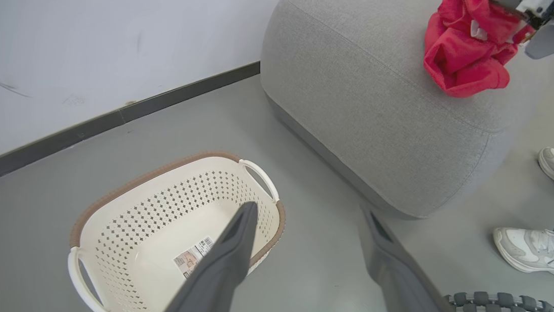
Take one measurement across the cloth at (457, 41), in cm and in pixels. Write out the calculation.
Real size ≈ 13.3 cm
Endpoints: (427, 27), (504, 64)
Apparent size = sqrt((504 - 427)^2 + (64 - 27)^2) = 85 px
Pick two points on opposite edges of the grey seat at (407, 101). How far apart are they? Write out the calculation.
Real size ≈ 54.2 cm
Endpoints: (266, 31), (507, 152)
Apparent size = sqrt((507 - 266)^2 + (152 - 31)^2) = 270 px
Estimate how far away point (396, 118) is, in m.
0.424
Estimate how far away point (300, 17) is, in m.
0.491
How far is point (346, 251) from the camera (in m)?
0.557
